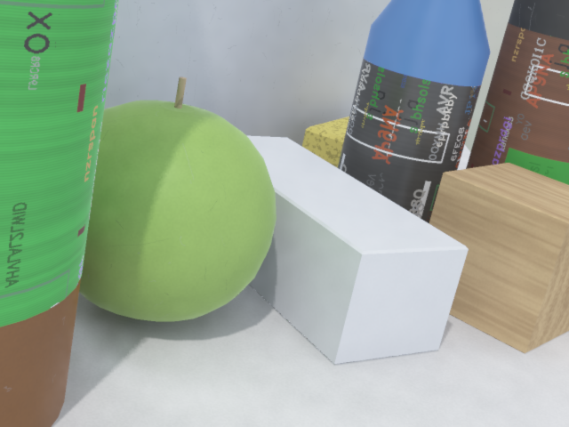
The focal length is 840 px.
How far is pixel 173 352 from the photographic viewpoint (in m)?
0.278

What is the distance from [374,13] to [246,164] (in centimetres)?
27.4

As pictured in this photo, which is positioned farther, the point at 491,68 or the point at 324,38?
the point at 491,68

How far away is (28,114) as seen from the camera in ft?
0.585

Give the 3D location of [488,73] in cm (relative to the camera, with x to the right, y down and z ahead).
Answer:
(84.7, -58.2, 349.9)

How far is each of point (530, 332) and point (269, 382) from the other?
0.379ft

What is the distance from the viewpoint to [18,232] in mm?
188

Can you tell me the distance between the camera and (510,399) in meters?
0.294

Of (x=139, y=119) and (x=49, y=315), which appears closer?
(x=49, y=315)

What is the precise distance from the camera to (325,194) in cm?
32.9

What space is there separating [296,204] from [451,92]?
0.328 ft

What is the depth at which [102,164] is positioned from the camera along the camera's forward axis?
0.259 m

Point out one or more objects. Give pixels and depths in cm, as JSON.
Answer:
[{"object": "block", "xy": [352, 261], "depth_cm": 28.2}]

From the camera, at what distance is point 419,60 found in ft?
1.182

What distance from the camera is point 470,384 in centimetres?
29.9

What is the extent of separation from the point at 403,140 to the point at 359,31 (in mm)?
158

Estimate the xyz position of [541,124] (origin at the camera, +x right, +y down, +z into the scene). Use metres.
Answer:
(0.116, -0.040, 0.380)

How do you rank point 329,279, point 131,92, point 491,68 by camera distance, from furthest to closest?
point 491,68 → point 131,92 → point 329,279
